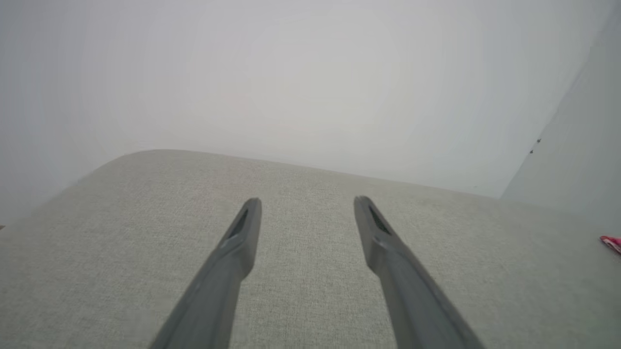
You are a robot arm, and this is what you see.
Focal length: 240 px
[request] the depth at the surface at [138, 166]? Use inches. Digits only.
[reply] 16.5
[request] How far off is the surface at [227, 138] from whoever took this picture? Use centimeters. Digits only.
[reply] 65.5
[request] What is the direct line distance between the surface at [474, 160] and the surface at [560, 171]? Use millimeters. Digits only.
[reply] 314
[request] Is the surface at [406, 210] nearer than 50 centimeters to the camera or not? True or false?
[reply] true
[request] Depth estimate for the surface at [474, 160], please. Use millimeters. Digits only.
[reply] 715
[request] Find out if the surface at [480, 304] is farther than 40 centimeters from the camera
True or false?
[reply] false
